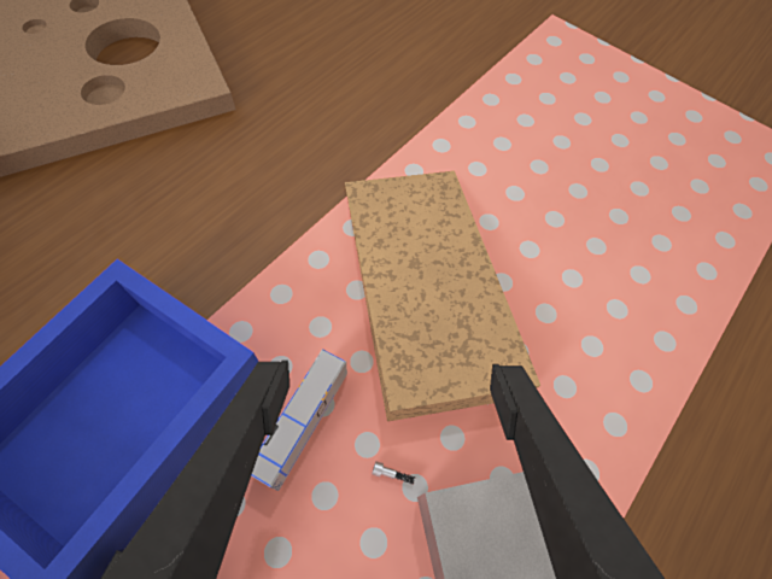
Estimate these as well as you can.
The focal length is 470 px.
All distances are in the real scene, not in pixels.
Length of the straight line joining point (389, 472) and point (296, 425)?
0.05 metres
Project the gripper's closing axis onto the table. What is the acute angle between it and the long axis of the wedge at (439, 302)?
79 deg
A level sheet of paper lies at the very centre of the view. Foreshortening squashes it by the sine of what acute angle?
63 deg
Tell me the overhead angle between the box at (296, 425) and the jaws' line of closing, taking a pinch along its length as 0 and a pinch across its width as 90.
63 deg
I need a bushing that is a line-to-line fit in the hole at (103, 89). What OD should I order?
0.03 metres
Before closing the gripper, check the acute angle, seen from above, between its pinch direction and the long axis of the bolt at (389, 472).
16 deg
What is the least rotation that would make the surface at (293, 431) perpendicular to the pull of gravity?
1 deg
